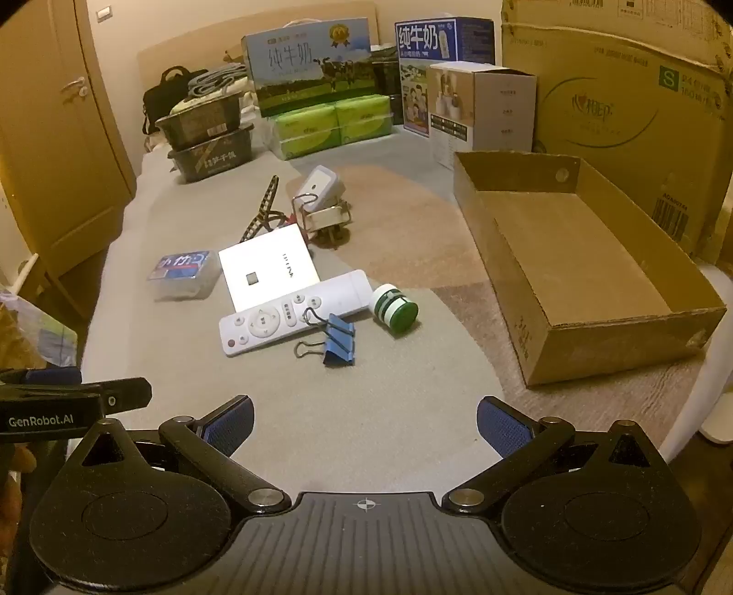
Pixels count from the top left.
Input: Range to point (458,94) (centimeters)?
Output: It's roughly 41.4 cm from the lens.
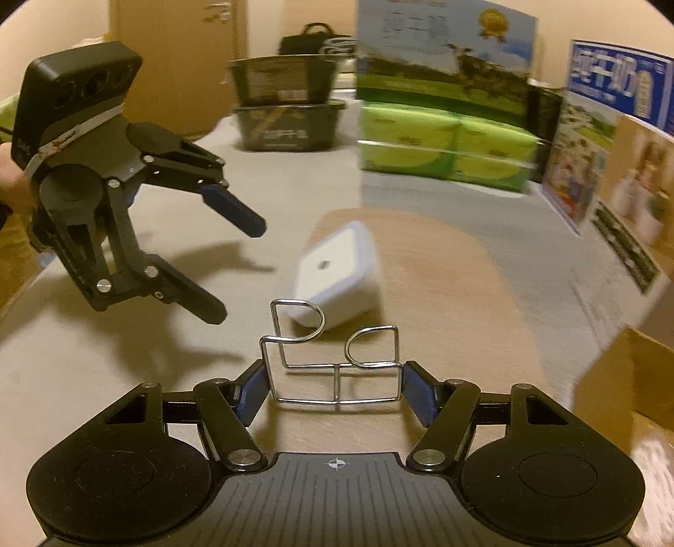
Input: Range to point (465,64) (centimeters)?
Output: It's roughly 33.6 cm from the lens.
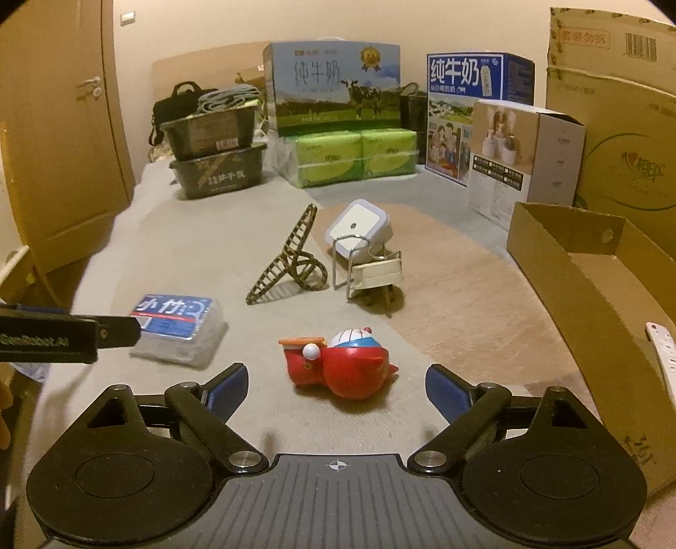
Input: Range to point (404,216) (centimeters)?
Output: It's roughly 44.0 cm from the lens.
